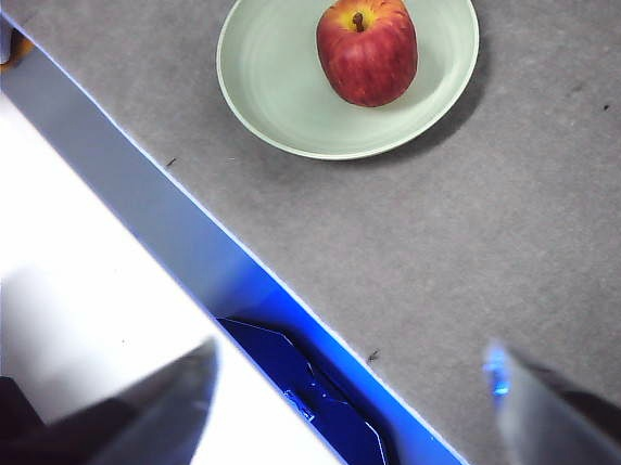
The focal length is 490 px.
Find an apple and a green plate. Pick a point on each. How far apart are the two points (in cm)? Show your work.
Apple: pixel (365, 37), depth ~ 31.8 cm
Green plate: pixel (276, 89), depth ~ 39.4 cm
Difference in the image plane ~ 7.0 cm
Depth difference = 39.4 - 31.8 = 7.6 cm
Distance = sqrt(difference in the image plane**2 + depth difference**2) = sqrt(7.0**2 + 7.6**2) = 10.3 cm
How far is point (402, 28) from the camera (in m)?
0.321
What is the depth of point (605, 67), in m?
0.367
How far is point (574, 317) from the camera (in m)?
0.317
